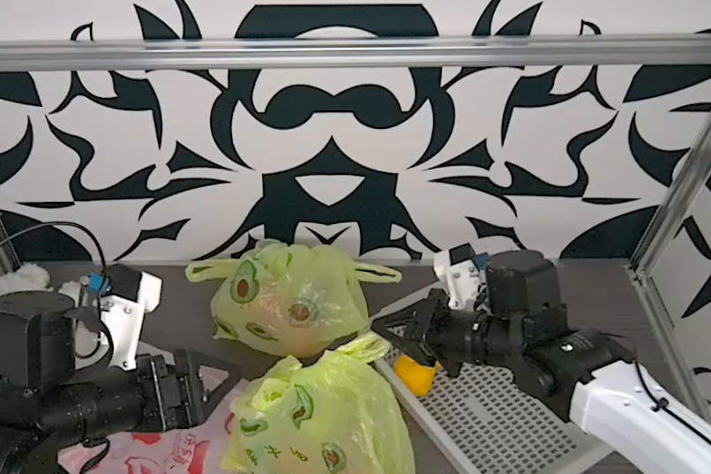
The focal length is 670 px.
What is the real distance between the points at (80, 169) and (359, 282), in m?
0.507
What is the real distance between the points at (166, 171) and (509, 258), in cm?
66.2
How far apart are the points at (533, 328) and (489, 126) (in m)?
0.545
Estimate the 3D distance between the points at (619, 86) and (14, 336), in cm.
95.4
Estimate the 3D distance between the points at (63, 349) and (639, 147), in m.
0.998
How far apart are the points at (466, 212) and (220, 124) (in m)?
0.455
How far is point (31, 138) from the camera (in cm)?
106.2
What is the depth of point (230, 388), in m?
0.603
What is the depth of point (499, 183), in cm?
115.5
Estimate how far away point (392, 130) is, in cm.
106.3
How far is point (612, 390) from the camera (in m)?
0.565
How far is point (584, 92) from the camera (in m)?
1.014
